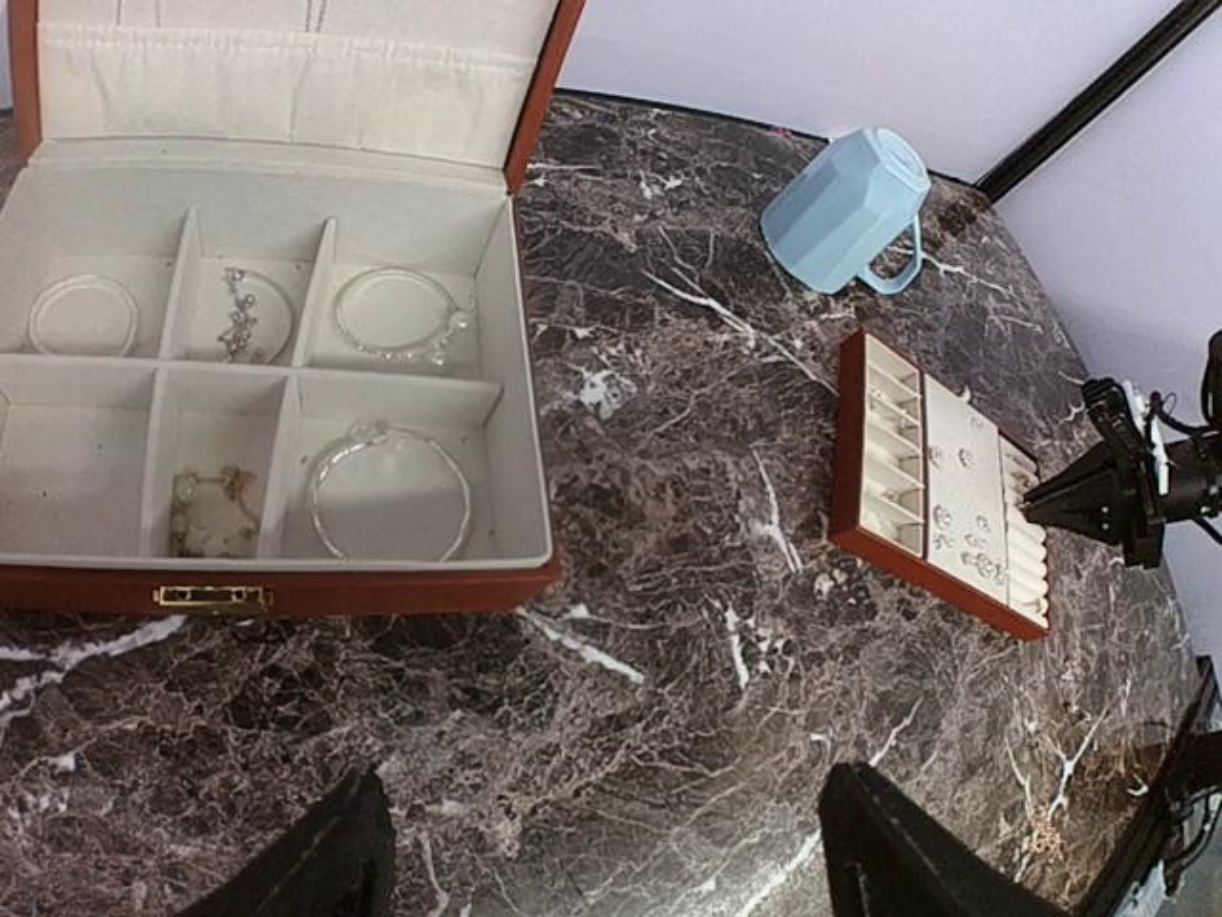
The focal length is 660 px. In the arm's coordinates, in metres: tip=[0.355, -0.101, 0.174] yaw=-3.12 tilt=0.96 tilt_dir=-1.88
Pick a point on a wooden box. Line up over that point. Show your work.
Wooden box: at (325, 151)
Going straight down, the gripper lands at: (431, 781)
Error right in the picture ≈ -0.087 m
Error up in the picture ≈ 0.238 m
Picture right, in the arm's axes = (cos(yaw), sin(yaw)) = (cos(-3.12), sin(-3.12)) = (-1.000, -0.022)
Picture up, in the arm's axes = (-sin(yaw), cos(yaw)) = (0.022, -1.000)
Move = error right × picture right + error up × picture up = -0.087 × (-1.000, -0.022) + 0.238 × (0.022, -1.000) = (0.092, -0.236) m
New position = tip + move = (0.355, -0.101) + (0.092, -0.236) = (0.447, -0.337) m
Length of the move = √(0.092² + (-0.236)²) = 0.253 m
Lined up to begin with (within 0.02 m)? 0.253 ≥ 0.02, so no
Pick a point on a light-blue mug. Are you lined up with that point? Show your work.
Light-blue mug: at (863, 190)
Going straight down, the gripper lands at: (431, 781)
Error right in the picture ≈ 0.214 m
Error up in the picture ≈ 0.325 m
Picture right, in the arm's axes = (cos(yaw), sin(yaw)) = (cos(-3.12), sin(-3.12)) = (-1.000, -0.022)
Picture up, in the arm's axes = (-sin(yaw), cos(yaw)) = (0.022, -1.000)
Move = error right × picture right + error up × picture up = 0.214 × (-1.000, -0.022) + 0.325 × (0.022, -1.000) = (-0.207, -0.330) m
New position = tip + move = (0.355, -0.101) + (-0.207, -0.330) = (0.148, -0.431) m
Length of the move = √((-0.207)² + (-0.330)²) = 0.390 m
Lined up (within 0.02 m)? 0.390 ≥ 0.02, so no
